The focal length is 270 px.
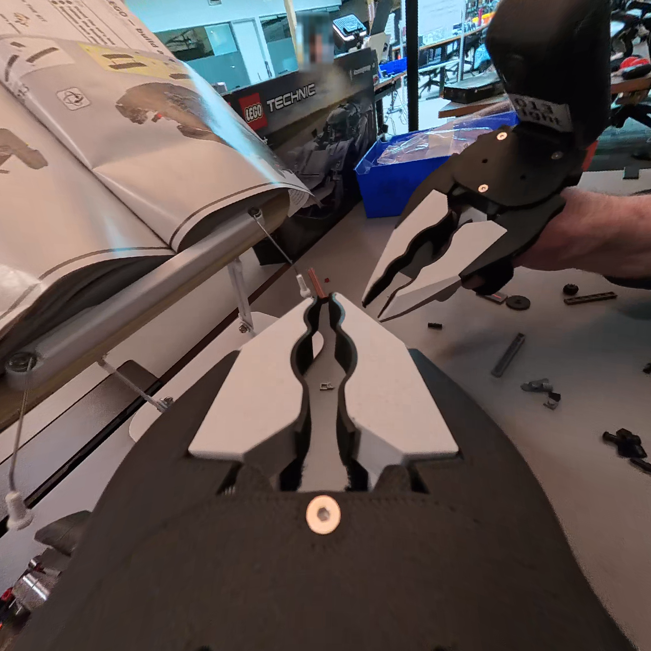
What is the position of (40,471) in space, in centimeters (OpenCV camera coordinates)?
(-33.4, 17.1, 32.0)

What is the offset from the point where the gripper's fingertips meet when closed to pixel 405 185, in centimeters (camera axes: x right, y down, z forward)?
(15.0, -24.6, 35.9)

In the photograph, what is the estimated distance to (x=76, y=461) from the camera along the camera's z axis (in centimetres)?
32.2

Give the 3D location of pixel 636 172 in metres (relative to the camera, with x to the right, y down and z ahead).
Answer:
(0.528, -0.259, 0.463)

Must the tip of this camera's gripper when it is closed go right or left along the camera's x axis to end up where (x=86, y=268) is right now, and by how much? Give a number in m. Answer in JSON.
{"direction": "left", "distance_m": 0.134}

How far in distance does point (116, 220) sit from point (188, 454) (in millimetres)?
197

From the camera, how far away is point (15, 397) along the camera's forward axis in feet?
0.534

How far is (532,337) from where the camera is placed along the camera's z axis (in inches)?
11.45

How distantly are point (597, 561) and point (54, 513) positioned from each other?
46.0 centimetres

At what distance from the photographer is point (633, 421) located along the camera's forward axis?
216 mm

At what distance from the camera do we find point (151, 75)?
24.8cm

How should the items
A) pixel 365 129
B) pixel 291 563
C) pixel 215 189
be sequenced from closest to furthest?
pixel 291 563
pixel 215 189
pixel 365 129

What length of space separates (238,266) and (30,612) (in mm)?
278

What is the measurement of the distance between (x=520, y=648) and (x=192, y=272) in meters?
0.244

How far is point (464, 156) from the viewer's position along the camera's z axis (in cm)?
20.2

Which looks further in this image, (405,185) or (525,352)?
(405,185)

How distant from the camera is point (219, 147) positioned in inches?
9.34

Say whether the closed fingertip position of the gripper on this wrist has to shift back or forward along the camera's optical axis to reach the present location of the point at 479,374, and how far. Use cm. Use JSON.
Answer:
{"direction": "forward", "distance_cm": 12.3}

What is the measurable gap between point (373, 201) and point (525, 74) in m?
0.437

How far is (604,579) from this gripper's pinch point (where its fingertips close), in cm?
23.6

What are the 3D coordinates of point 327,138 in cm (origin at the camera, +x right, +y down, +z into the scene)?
(0.4, -35.5, 51.9)

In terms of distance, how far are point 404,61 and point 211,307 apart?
3.996m

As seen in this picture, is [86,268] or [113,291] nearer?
[86,268]

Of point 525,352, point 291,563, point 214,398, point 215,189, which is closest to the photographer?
point 291,563

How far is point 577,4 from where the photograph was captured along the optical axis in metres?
0.108

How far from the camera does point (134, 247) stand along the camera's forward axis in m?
0.182

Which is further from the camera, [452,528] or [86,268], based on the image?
[86,268]
